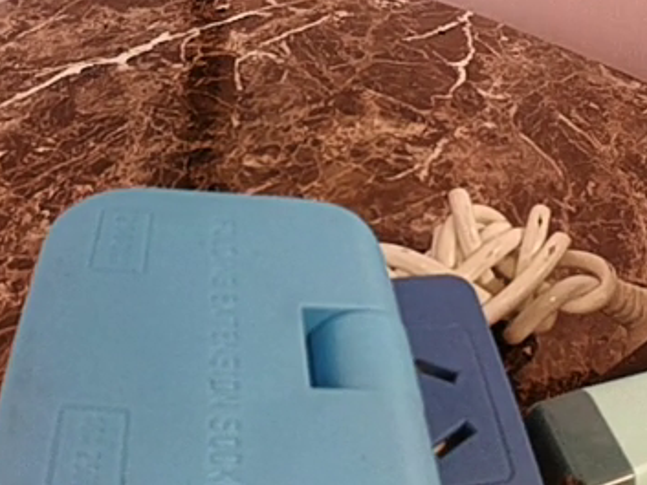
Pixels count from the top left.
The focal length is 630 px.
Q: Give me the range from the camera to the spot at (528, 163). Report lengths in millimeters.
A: 342
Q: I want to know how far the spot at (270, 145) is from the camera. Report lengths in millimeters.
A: 313
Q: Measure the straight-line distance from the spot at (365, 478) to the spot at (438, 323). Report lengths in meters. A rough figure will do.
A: 0.04
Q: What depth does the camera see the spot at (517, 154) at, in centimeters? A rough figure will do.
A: 35
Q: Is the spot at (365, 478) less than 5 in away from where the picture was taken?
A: Yes
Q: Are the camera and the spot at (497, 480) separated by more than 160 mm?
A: No
